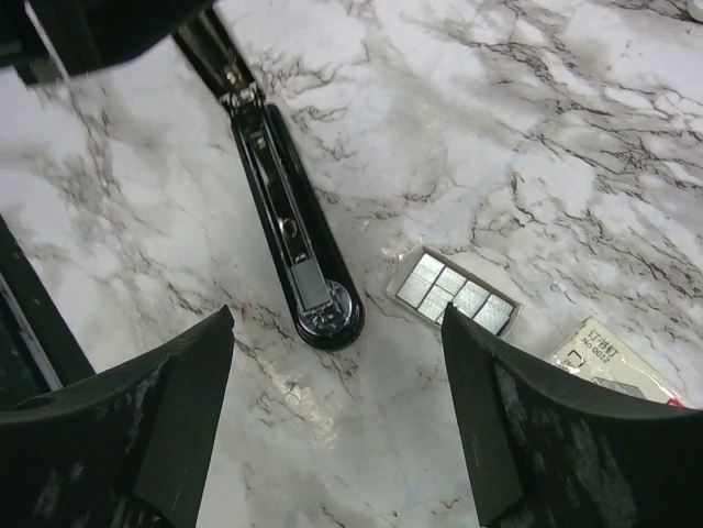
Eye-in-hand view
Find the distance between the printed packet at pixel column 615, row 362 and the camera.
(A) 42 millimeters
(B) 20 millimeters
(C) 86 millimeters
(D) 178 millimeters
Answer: D
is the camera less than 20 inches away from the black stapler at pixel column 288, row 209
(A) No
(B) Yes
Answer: B
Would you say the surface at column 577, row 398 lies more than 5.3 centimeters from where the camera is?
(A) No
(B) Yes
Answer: B
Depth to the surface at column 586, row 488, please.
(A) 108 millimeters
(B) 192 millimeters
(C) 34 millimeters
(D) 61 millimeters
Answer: D
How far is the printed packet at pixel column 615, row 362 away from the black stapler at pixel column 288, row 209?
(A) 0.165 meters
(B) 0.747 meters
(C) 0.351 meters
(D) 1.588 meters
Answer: A
